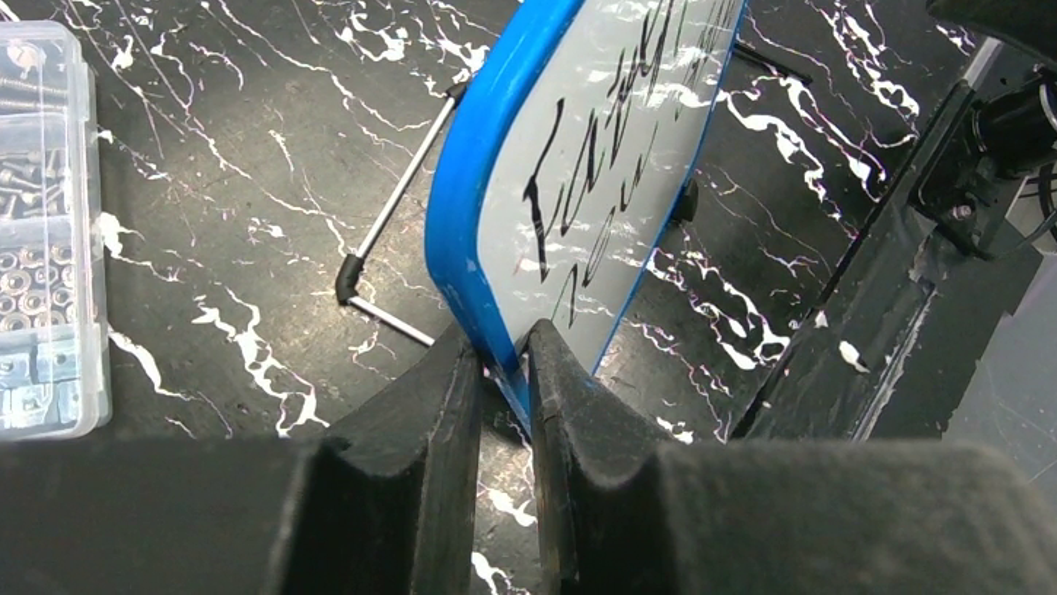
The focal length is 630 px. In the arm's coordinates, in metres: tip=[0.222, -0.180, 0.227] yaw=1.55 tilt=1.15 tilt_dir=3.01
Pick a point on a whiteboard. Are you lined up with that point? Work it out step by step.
Whiteboard: at (522, 270)
Spot straight below the gripper: (502, 326)
Offset right in the image: about -0.007 m (measured parallel to the ground, though from here the point appears right of the landing spot)
Offset up in the image: about 0.004 m
Image right, in the arm's axes = (cos(yaw), sin(yaw)) = (cos(1.55), sin(1.55)) = (0.021, 1.000)
Image up, in the arm's axes = (-sin(yaw), cos(yaw)) = (-1.000, 0.021)
Move = offset right * image right + offset up * image up = -0.007 * (0.021, 1.000) + 0.004 * (-1.000, 0.021) = (-0.004, -0.007) m
Goal = tip + move = (0.222, -0.180) + (-0.004, -0.007) = (0.218, -0.187) m
Distance to move = sqrt((-0.004)^2 + (-0.007)^2) = 0.008 m
Lined up (within 0.02 m)? 0.008 < 0.02, so yes
